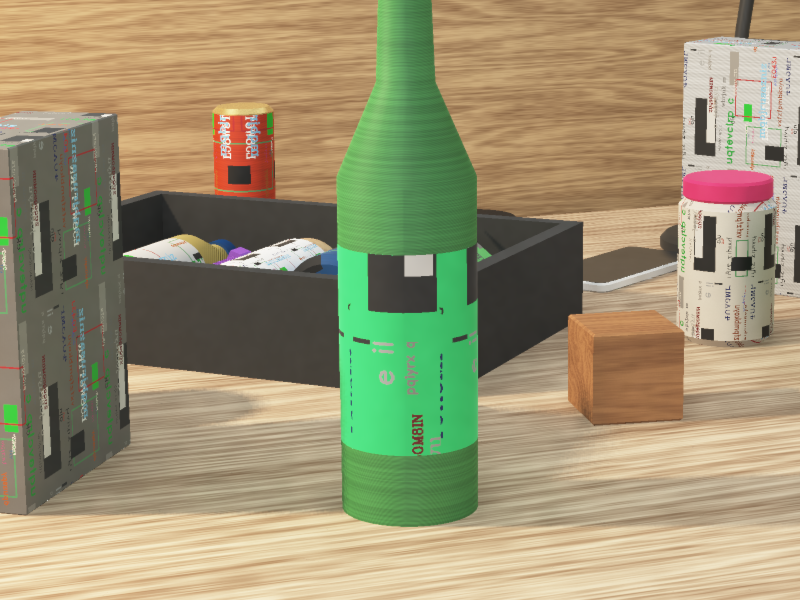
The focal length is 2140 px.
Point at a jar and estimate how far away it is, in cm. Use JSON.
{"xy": [726, 258], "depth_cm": 152.3}
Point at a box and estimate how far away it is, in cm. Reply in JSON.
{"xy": [60, 303], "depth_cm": 121.0}
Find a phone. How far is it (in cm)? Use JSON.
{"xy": [626, 268], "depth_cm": 177.8}
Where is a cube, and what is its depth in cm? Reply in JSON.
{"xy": [625, 367], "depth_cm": 134.0}
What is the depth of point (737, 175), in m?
1.55
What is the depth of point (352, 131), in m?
2.02
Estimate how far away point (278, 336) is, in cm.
145.6
